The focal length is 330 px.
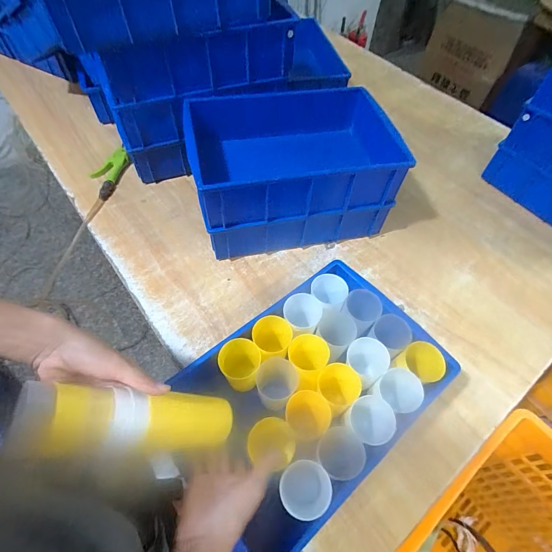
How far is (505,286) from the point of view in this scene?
69.7cm

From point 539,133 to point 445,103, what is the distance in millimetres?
387

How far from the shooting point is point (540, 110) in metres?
0.720

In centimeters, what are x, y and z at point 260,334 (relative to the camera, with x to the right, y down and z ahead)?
(-2.6, 10.1, 56.6)

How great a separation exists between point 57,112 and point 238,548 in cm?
115.9

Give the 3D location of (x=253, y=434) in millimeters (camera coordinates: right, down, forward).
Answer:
(-30, 215, 437)

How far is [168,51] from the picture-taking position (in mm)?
660

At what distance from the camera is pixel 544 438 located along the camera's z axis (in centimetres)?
55.8

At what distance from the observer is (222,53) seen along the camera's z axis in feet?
2.294

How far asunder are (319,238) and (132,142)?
45.9 centimetres

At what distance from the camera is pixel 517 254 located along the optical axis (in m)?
0.740

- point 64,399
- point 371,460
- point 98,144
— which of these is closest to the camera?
point 64,399

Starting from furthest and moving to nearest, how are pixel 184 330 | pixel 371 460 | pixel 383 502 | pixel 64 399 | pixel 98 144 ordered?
1. pixel 98 144
2. pixel 184 330
3. pixel 383 502
4. pixel 371 460
5. pixel 64 399

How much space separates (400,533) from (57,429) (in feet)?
1.553

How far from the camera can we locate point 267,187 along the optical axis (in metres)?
0.563

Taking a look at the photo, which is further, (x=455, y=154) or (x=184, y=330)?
(x=455, y=154)

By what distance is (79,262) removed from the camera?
1.529 metres

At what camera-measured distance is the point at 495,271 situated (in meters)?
0.712

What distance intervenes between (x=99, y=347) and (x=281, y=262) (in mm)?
451

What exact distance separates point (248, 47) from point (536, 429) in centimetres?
89.6

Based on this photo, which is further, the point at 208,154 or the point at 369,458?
the point at 208,154

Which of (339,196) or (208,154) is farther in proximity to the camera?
(208,154)

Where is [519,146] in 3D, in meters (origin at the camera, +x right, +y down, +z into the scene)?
(0.576, -0.306, 0.785)
